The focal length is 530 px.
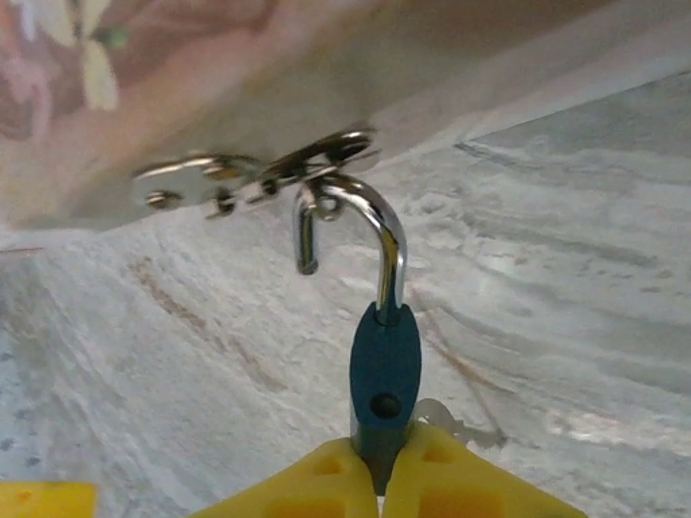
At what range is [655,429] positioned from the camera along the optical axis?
0.344ft

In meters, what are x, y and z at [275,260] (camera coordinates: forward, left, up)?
(0.186, 0.024, -0.001)

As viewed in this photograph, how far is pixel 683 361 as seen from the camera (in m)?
0.099

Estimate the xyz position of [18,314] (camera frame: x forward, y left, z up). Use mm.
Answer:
(454, 275, -47)

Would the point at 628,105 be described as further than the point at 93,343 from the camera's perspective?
No

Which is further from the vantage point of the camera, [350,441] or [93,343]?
[93,343]

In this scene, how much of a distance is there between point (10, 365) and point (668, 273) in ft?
2.066

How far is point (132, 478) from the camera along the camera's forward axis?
33.8cm

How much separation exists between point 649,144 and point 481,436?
0.273 feet

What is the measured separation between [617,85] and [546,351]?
5.9 cm

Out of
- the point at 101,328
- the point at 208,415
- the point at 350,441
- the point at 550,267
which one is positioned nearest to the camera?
the point at 350,441

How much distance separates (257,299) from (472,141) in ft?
0.352

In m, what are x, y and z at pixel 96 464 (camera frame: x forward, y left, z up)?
(0.389, 0.182, -0.151)

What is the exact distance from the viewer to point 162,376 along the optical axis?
273mm

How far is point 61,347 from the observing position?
1.271 ft

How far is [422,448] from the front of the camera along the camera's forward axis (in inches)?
3.31

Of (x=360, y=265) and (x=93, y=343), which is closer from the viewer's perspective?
(x=360, y=265)

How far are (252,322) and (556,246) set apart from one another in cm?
12.5

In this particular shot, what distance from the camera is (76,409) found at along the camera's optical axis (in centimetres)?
39.5

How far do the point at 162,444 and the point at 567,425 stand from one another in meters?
0.240

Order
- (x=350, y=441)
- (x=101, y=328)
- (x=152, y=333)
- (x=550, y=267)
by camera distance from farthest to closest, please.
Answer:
(x=101, y=328)
(x=152, y=333)
(x=550, y=267)
(x=350, y=441)

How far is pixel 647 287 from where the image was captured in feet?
0.331

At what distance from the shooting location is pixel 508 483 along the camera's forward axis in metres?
0.072
